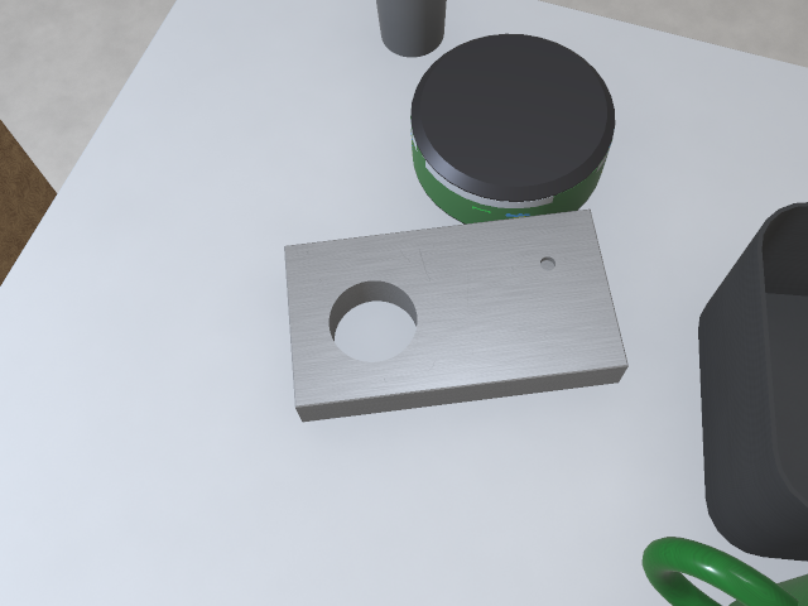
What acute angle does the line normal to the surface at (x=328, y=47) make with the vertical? 0°.
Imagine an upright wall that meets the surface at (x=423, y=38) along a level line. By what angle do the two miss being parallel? 3°.
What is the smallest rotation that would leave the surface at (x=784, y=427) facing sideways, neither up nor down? 90°.
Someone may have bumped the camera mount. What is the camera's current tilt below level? 66°.
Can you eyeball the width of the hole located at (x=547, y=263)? 0.6 centimetres.
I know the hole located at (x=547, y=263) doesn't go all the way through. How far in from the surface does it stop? 0.3 centimetres.
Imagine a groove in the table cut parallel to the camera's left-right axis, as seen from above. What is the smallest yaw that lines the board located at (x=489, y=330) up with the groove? 7°.
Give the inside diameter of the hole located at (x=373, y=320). 3.4 centimetres.
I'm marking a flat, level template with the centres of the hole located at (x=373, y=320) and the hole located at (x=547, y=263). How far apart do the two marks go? 7.3 centimetres.
